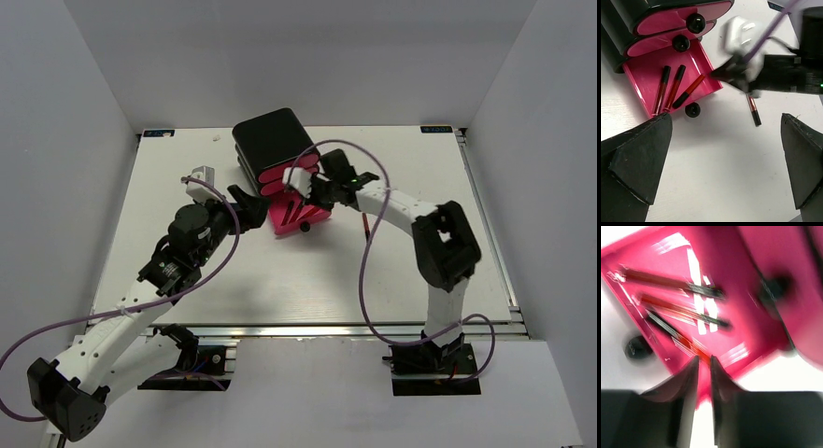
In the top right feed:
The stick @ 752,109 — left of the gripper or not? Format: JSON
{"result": false}
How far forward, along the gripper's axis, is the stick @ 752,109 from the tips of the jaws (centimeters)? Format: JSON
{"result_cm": 22.7}
